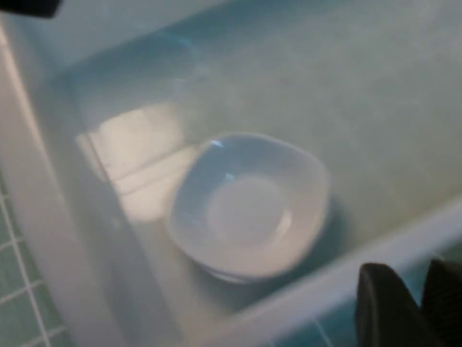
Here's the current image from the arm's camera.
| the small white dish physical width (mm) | 129 |
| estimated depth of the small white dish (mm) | 383 |
